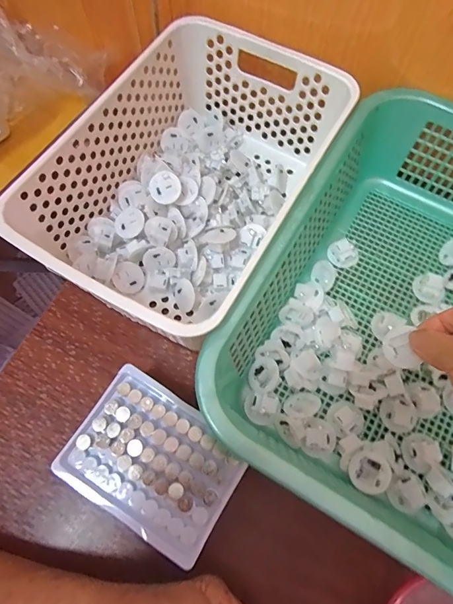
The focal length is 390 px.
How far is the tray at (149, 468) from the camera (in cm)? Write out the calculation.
Opposite edges: (86, 417), (220, 515)
True size ≈ 13.2 cm
Size in the image = √((220 - 86)² + (515 - 417)²) = 166 px
Depth = focal length × true size / size in the image = 390 × 13.2 / 166 = 31.0 cm
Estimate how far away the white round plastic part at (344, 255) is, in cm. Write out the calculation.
Opposite edges: (326, 253), (358, 253)
True size ≈ 3.4 cm
Size in the image = 358 - 326 = 32 px
Depth = focal length × true size / size in the image = 390 × 3.4 / 32 = 41.4 cm
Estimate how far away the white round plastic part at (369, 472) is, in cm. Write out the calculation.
Opposite edges: (369, 448), (369, 495)
True size ≈ 3.9 cm
Size in the image = 495 - 448 = 47 px
Depth = focal length × true size / size in the image = 390 × 3.9 / 47 = 32.4 cm
